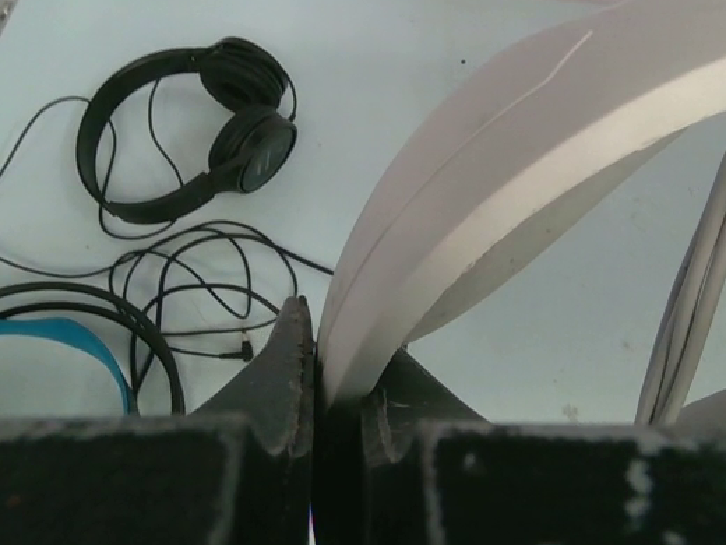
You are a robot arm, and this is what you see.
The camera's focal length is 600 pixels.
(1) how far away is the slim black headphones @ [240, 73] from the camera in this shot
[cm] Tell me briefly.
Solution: The slim black headphones @ [240, 73] appears at a camera distance of 46.6 cm.
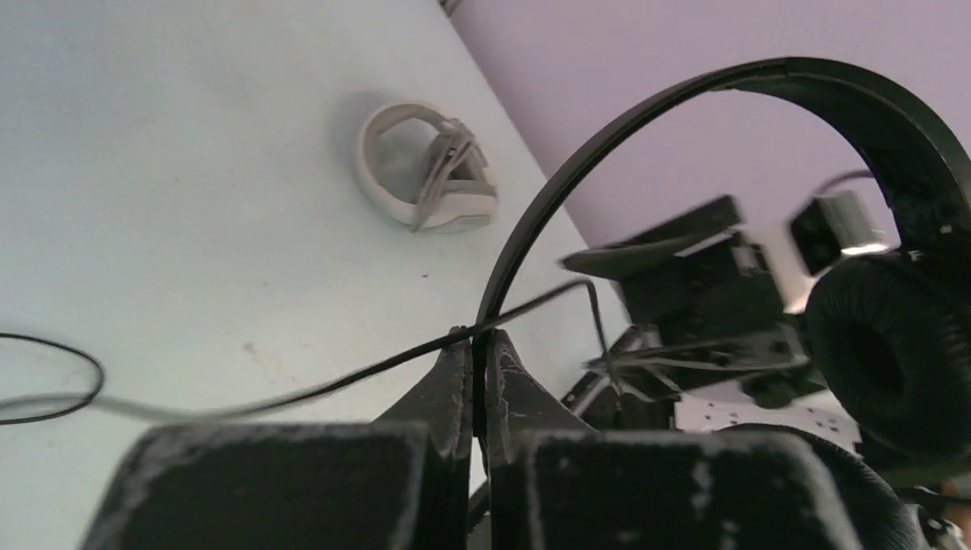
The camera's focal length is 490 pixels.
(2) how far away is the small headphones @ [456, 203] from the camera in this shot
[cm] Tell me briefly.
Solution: The small headphones @ [456, 203] appears at a camera distance of 61.5 cm.
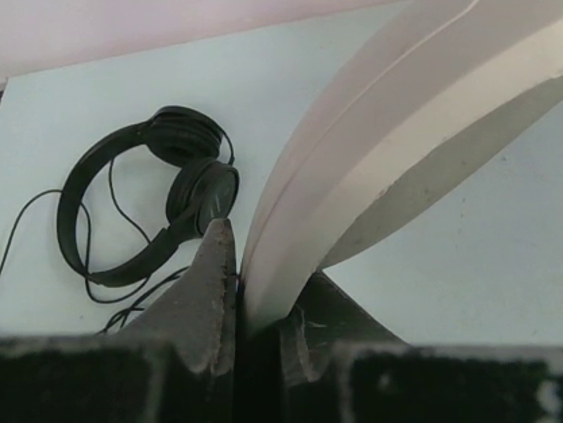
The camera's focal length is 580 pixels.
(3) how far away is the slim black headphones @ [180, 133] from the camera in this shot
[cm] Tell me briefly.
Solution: The slim black headphones @ [180, 133] appears at a camera distance of 51.7 cm.
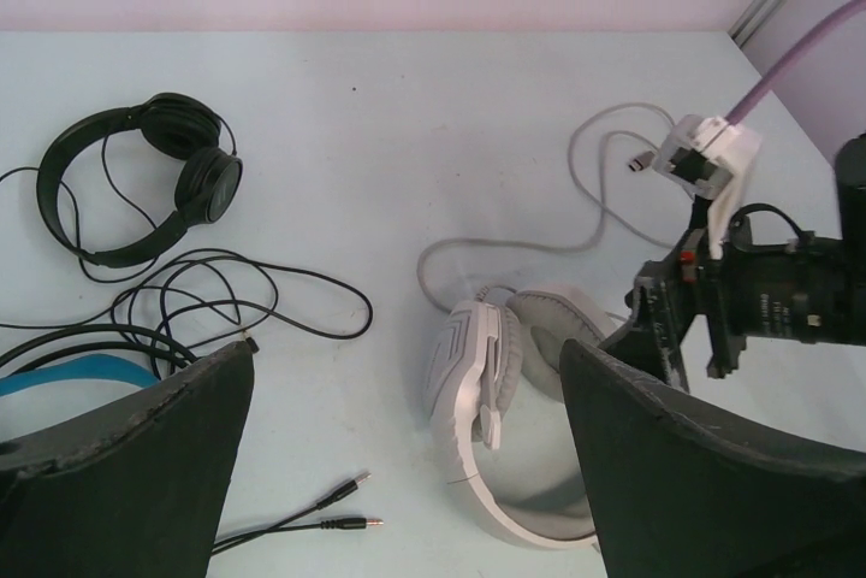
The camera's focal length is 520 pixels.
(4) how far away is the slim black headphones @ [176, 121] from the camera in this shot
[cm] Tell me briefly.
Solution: The slim black headphones @ [176, 121] appears at a camera distance of 46.5 cm.
